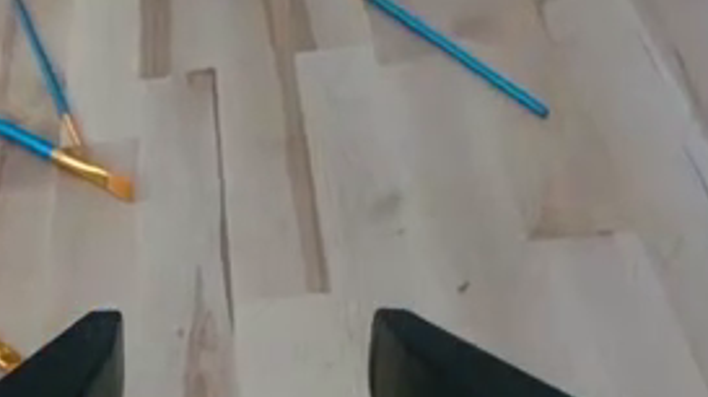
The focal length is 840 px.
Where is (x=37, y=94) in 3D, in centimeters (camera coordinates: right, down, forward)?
(-18.2, -6.0, 46.2)

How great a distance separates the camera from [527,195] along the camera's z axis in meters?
0.40

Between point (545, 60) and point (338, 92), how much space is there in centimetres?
10.5

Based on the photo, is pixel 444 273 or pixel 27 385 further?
pixel 444 273

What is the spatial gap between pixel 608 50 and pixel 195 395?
0.894 ft

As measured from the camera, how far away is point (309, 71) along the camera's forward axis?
461 mm

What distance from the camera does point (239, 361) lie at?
35.5cm

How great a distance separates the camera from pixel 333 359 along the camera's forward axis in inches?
13.98

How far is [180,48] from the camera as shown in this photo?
479mm

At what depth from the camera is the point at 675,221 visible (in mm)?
393

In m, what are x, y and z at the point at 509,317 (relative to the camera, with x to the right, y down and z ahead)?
(0.061, 0.049, 0.366)

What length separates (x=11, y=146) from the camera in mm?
436

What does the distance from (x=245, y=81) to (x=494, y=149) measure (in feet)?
0.45

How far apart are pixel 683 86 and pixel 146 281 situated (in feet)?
0.90

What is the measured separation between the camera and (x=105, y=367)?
84mm

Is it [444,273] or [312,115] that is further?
[312,115]

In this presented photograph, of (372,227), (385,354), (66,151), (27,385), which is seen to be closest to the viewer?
(27,385)
